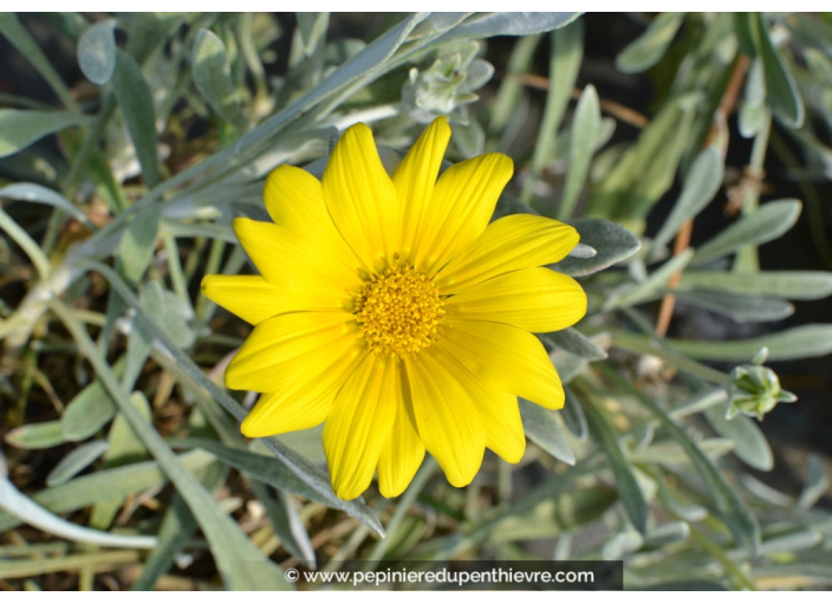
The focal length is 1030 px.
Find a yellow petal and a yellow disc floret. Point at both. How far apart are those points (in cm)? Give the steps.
Yellow petal: pixel (361, 425), depth: about 19.3 cm
Yellow disc floret: pixel (398, 311), depth: about 20.9 cm
Difference in the image plane: about 2.2 cm
Depth difference = 20.9 - 19.3 = 1.6 cm
Straight-line distance = sqrt(difference in the image plane^2 + depth difference^2) = sqrt(2.2^2 + 1.6^2) = 2.7 cm
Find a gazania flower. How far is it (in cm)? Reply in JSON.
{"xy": [397, 310], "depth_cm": 20.9}
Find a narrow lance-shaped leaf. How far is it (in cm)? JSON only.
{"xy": [235, 408], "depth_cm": 19.2}
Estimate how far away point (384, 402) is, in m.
0.20
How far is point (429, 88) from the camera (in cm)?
20.2
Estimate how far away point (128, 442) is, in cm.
24.3
